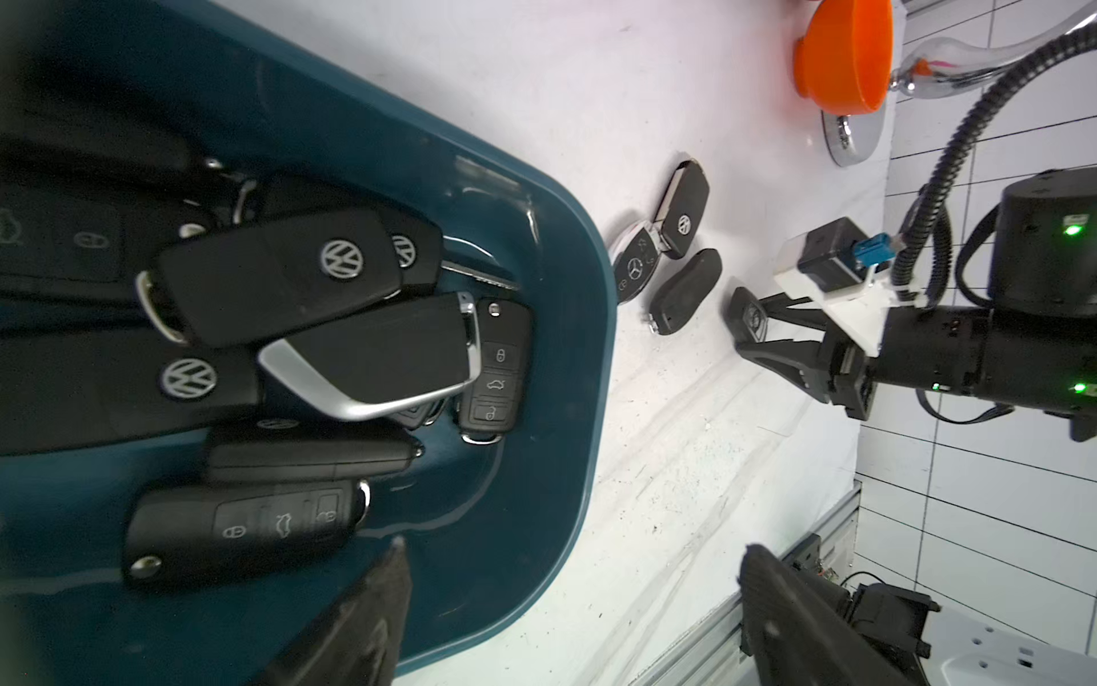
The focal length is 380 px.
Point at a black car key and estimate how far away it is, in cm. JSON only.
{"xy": [203, 534], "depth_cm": 13.1}
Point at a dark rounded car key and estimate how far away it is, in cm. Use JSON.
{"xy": [257, 282], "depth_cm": 12.3}
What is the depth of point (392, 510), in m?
0.182
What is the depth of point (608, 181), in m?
0.251
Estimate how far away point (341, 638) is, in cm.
6.9
